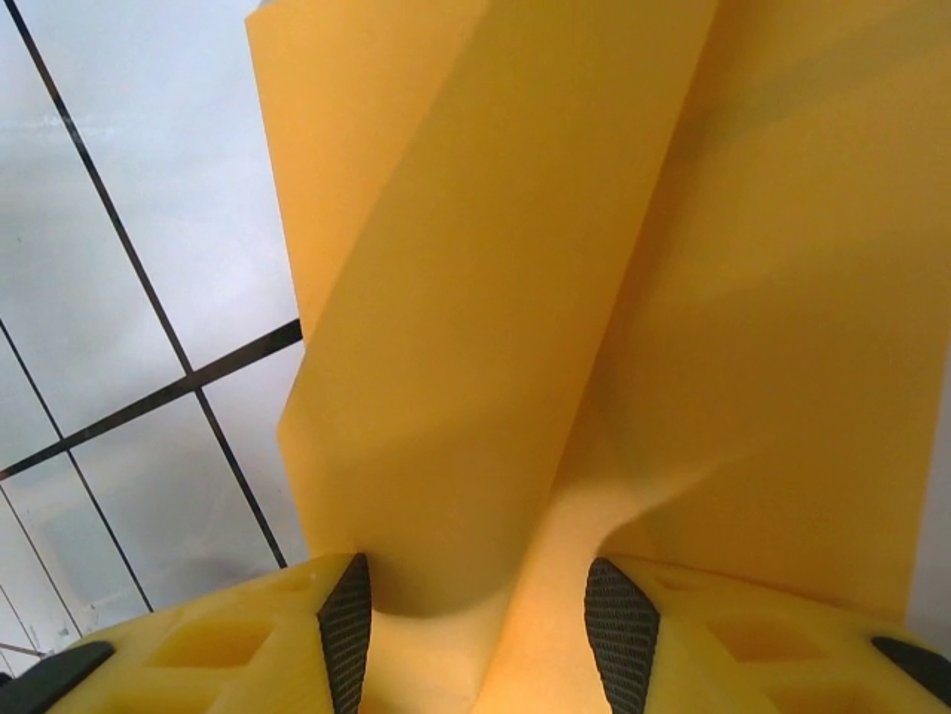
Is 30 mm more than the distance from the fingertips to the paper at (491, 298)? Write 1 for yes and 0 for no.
0

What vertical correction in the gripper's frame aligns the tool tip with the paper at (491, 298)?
up 45 mm

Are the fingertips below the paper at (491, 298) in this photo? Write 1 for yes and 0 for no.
1

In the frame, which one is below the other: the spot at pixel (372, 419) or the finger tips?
the finger tips

